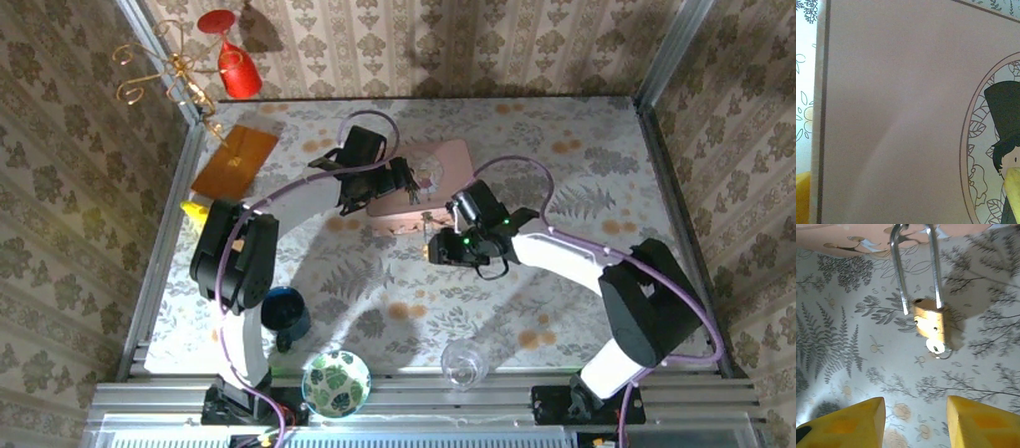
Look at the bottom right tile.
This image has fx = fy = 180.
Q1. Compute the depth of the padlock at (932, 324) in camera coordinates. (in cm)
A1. Approximately 12.5 cm.

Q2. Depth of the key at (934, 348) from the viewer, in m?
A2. About 0.141 m from the camera.

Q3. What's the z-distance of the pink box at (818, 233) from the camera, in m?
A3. Roughly 0.120 m.

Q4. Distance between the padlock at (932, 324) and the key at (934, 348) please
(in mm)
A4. Just about 24 mm.

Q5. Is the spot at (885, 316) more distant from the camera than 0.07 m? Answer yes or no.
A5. Yes.

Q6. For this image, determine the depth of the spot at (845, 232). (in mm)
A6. It's roughly 119 mm from the lens.

